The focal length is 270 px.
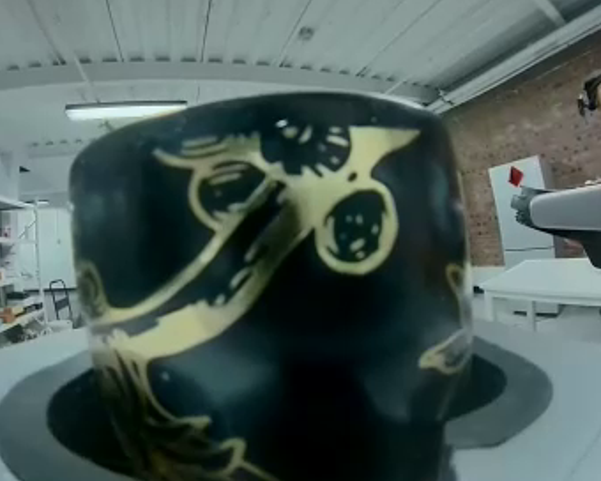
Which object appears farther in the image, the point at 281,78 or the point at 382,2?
the point at 281,78

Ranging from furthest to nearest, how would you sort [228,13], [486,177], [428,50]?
1. [486,177]
2. [428,50]
3. [228,13]

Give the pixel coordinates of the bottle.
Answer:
(271, 343)

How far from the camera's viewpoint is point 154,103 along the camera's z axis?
195.0 centimetres

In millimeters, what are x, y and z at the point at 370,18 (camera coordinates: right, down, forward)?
(604, -1769, 1679)

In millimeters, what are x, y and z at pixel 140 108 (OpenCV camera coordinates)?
(-1410, -1117, 1915)

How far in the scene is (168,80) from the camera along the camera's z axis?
6.013 feet

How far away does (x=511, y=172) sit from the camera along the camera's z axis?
2.084m

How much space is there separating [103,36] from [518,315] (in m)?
4.395

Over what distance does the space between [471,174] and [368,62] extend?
74.23 inches

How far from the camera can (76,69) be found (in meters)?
1.496

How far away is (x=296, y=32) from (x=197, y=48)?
85.5 centimetres

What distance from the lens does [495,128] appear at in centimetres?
256.7

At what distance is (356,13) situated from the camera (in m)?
1.608

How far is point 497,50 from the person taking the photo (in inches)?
85.11

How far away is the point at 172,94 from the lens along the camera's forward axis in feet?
7.849

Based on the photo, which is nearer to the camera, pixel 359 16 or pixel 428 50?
pixel 359 16

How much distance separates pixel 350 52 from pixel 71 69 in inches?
100.67
